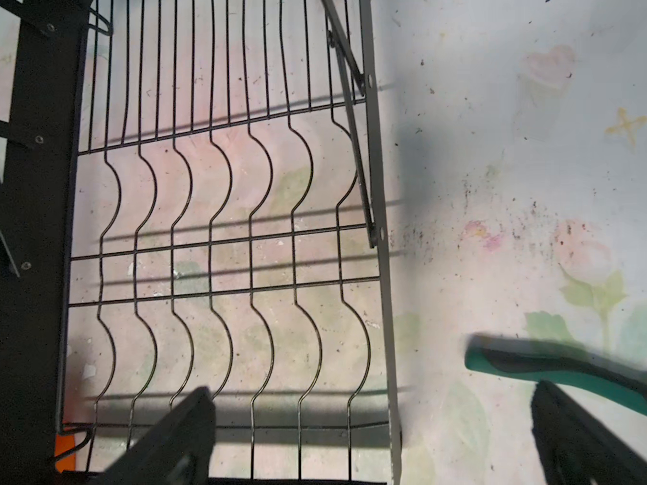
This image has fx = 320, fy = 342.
Along the tool axis, the dish rack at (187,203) sits beyond the tool tip by 20cm.
To reach the dish rack, the hand has to go left.
